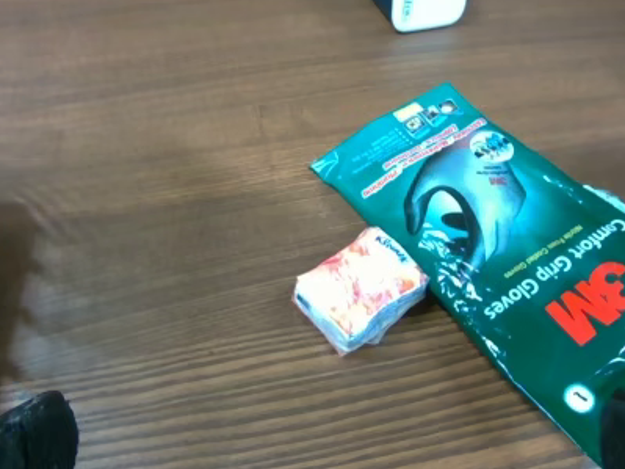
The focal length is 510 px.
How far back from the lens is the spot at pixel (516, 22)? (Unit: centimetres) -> 55.6
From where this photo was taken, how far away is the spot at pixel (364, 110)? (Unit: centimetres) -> 45.5
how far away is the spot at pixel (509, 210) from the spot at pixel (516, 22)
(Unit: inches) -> 12.1
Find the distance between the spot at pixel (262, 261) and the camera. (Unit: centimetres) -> 35.4
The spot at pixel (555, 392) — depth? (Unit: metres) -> 0.286
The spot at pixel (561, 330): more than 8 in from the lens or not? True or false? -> true
